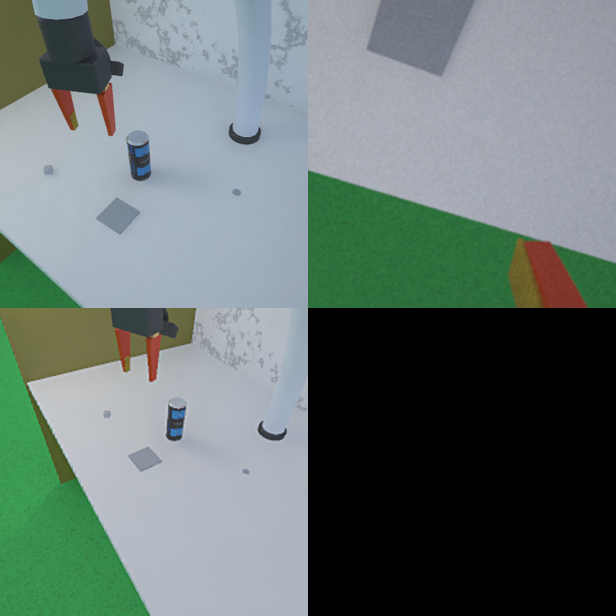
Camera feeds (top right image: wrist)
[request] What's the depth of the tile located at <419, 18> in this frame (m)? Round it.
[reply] Approx. 0.31 meters.
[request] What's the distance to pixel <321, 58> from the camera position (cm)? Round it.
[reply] Approx. 32 centimeters.
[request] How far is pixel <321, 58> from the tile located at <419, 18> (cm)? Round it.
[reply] Approx. 10 centimeters.
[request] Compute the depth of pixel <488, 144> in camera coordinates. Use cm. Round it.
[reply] Approx. 40 centimeters.
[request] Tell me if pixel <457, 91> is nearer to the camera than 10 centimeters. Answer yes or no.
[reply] No.
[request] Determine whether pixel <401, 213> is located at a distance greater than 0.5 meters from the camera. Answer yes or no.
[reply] Yes.
